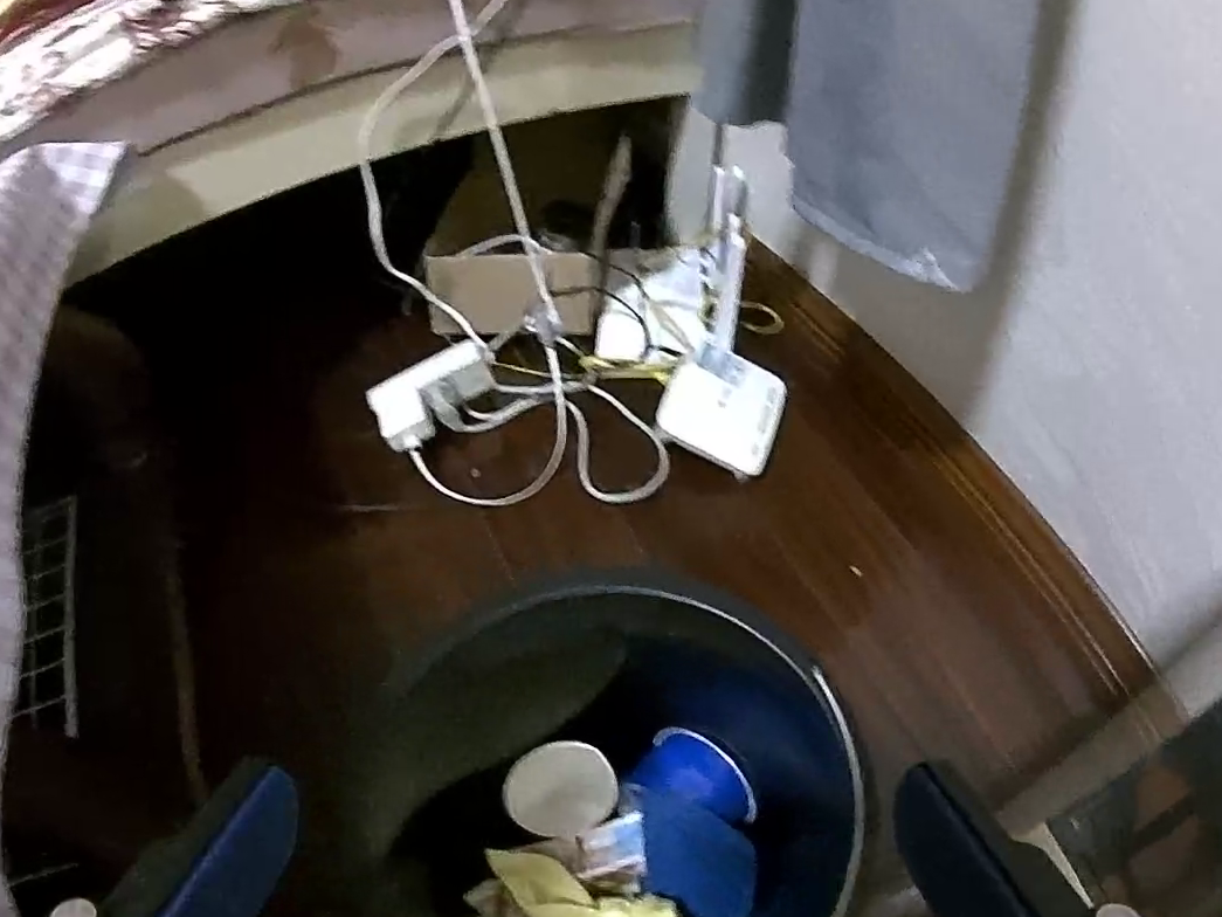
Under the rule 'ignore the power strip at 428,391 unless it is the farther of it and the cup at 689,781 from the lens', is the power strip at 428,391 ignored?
No.
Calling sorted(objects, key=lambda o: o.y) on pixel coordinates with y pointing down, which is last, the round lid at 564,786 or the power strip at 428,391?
The round lid.
